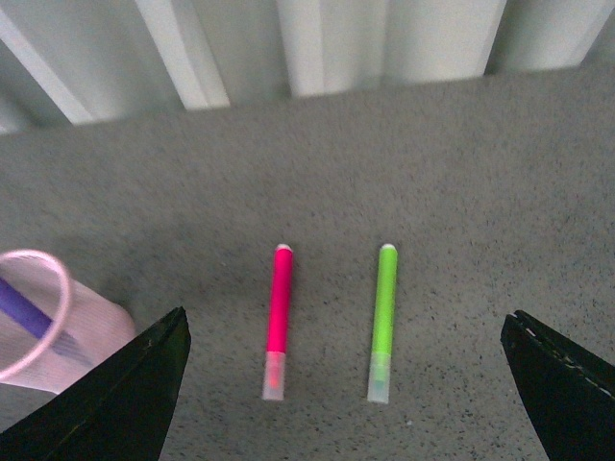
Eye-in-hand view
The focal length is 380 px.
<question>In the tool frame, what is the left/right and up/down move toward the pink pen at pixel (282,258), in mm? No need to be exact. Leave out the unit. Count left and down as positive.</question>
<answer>31, 125</answer>
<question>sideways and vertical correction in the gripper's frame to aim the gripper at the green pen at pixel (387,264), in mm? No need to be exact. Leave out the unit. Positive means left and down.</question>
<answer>-62, 121</answer>
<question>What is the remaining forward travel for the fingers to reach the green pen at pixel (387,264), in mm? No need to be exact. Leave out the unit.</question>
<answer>202</answer>
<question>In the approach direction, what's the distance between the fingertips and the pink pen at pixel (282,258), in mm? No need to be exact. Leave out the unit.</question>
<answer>217</answer>
